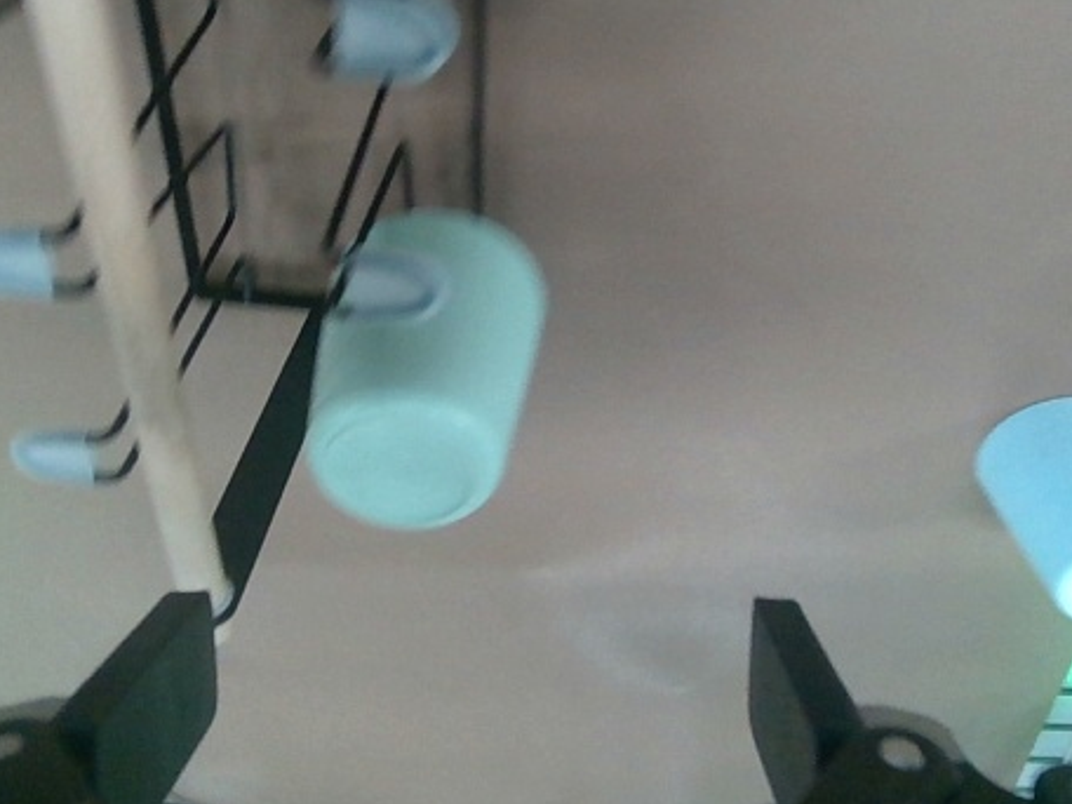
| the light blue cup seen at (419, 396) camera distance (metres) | 0.26 |
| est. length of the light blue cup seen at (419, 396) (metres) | 0.11 |
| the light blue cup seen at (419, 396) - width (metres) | 0.07 |
